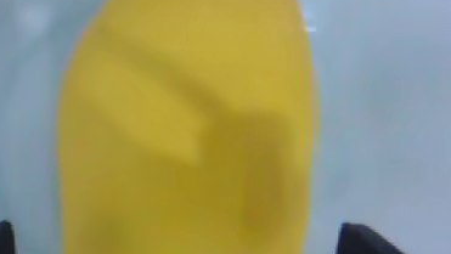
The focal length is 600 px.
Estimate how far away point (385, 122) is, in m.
0.18
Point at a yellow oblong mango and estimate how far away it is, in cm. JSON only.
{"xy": [184, 179], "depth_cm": 13.4}
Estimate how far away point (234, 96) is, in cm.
13.7
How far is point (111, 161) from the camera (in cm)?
13.6
